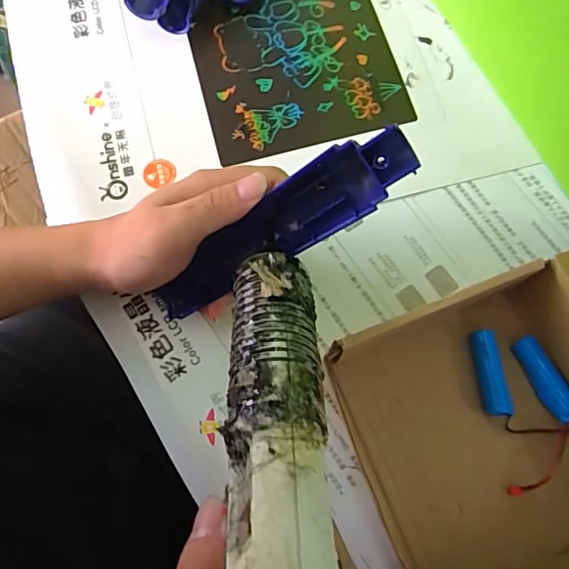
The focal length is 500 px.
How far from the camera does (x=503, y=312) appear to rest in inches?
12.67

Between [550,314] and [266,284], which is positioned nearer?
[266,284]

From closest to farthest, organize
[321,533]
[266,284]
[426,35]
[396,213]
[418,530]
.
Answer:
[321,533] < [266,284] < [418,530] < [396,213] < [426,35]

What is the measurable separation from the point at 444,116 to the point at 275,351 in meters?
0.257

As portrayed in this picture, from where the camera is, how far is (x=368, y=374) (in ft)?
1.036

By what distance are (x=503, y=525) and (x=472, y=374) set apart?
89mm

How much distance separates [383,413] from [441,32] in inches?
11.50

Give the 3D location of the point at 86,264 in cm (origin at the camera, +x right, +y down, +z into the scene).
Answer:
(-11.0, -1.1, 28.1)

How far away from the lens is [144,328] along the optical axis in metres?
0.325

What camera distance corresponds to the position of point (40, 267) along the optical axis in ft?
0.942

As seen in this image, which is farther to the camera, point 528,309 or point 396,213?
point 396,213

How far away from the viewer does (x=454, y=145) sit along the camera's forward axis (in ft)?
1.198

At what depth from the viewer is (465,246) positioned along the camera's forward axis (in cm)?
34.6

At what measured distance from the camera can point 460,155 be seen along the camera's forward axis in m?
0.363

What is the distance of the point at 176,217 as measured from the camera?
0.846 ft

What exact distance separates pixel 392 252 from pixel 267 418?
7.55 inches

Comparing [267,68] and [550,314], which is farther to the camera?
[267,68]

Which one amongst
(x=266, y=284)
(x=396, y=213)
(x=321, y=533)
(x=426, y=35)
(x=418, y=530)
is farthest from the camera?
(x=426, y=35)

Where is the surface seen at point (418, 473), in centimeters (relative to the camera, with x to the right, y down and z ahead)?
(8.1, 11.4, 30.5)

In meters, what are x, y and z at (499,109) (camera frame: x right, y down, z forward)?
(0.160, -0.130, 0.377)

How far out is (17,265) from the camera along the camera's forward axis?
0.947ft

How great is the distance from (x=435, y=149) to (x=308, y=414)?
0.817 feet

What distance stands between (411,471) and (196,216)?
19.7 centimetres
